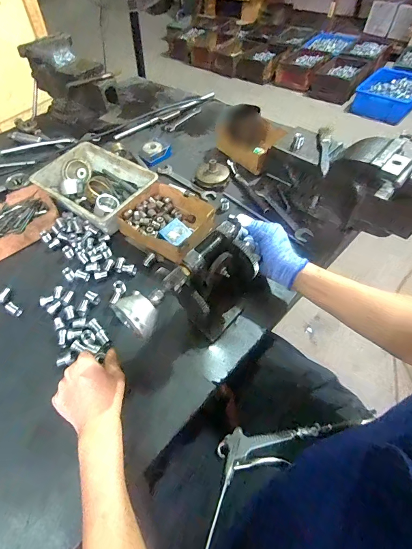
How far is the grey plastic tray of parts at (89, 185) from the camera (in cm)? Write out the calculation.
Opposite edges: (30, 176), (117, 230)
Physical size ≈ 22.8 cm
Apparent size = √((117 − 30)² + (230 − 176)²) = 102 px
Focal length ≈ 310 px
Depth = focal length × physical size / apparent size = 310 × 22.8 / 102 = 69.3 cm
